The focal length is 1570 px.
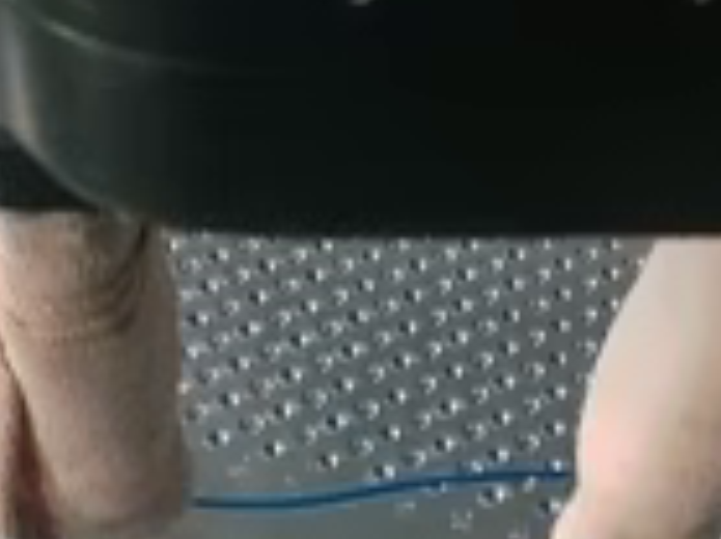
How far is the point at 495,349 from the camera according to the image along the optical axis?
614mm

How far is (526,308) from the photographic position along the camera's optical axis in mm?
636

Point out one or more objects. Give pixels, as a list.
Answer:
- blue cable (381, 484)

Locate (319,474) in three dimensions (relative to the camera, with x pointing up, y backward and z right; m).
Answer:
(-0.072, -0.547, -0.014)

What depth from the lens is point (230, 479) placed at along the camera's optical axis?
539 mm

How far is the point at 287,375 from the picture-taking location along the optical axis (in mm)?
585

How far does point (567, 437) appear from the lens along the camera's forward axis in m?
0.581

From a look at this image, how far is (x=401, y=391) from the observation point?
0.587 metres

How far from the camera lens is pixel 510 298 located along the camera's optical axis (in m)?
0.640

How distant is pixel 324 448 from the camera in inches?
21.97
